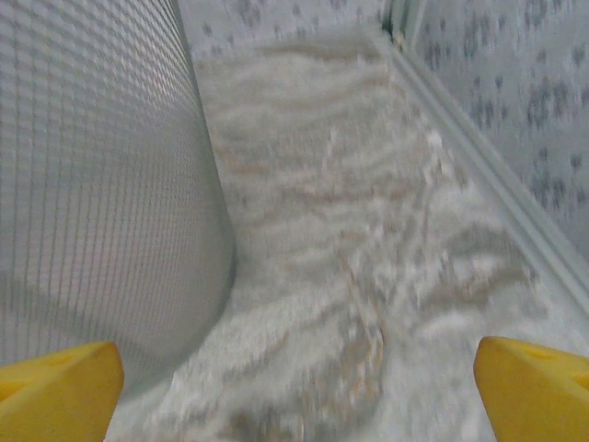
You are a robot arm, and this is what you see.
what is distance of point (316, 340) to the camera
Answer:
Roughly 25.1 centimeters from the viewpoint.
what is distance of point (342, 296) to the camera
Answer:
Roughly 26.8 centimeters from the viewpoint.
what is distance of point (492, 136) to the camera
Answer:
Roughly 39.8 centimeters from the viewpoint.
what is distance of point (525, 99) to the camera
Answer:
Roughly 34.4 centimeters from the viewpoint.
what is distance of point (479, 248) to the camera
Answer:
Roughly 28.5 centimeters from the viewpoint.
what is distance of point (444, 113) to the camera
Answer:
Roughly 38.2 centimeters from the viewpoint.
